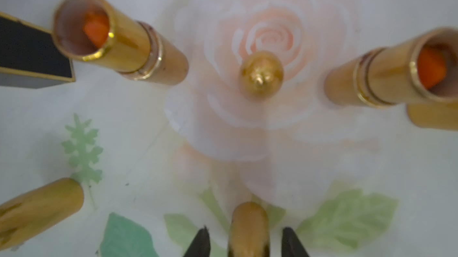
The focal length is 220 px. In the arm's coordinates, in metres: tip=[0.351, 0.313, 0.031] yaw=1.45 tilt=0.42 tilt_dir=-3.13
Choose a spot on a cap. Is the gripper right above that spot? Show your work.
Cap: at (248, 245)
Spot straight below the gripper: (246, 237)
Gap right in the image ≈ 0.001 m
Gap up in the image ≈ 0.003 m
Image right, in the arm's axes = (cos(yaw), sin(yaw)) = (cos(1.45), sin(1.45)) = (0.121, 0.993)
Image up, in the arm's axes = (-sin(yaw), cos(yaw)) = (-0.993, 0.121)
Move = gap right * image right + gap up * image up = 0.001 * (0.121, 0.993) + 0.003 * (-0.993, 0.121) = (-0.003, 0.001) m
Goal = tip + move = (0.351, 0.313) + (-0.003, 0.001) = (0.348, 0.314) m
Distance to move = sqrt((-0.003)^2 + 0.001^2) = 0.003 m
Lined up (within 0.02 m)? 0.003 < 0.02, so yes
